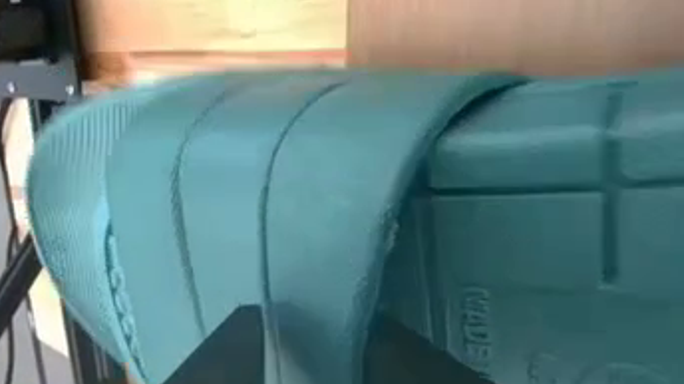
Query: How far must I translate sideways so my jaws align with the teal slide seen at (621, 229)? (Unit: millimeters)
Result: 40 right
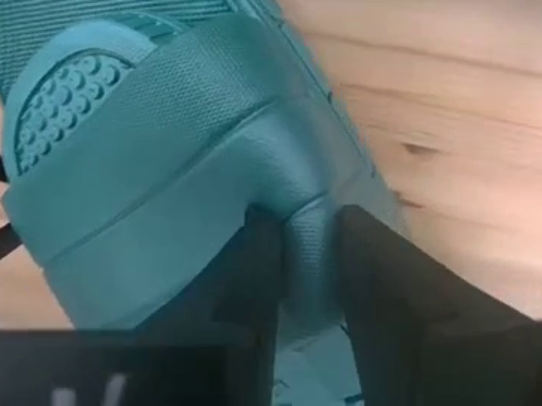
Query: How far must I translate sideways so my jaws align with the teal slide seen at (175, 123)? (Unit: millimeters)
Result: 31 left
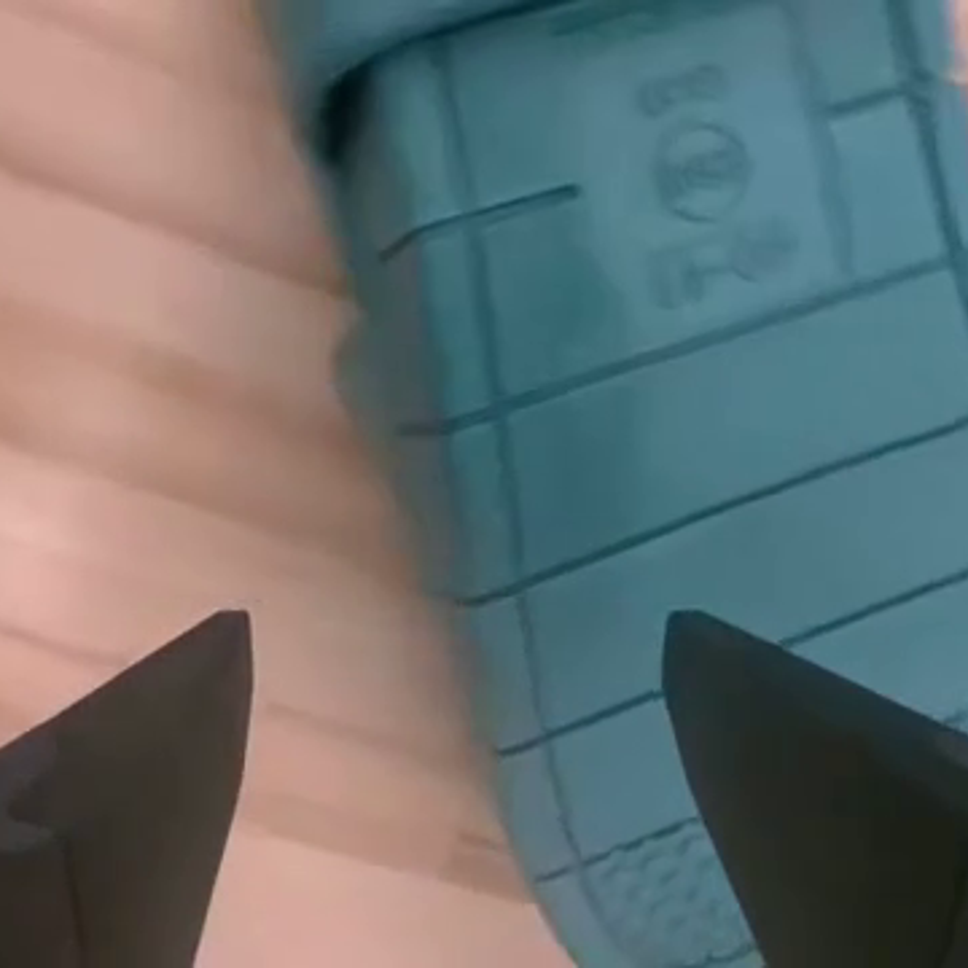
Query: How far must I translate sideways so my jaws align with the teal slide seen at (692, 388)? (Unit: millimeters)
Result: 34 right
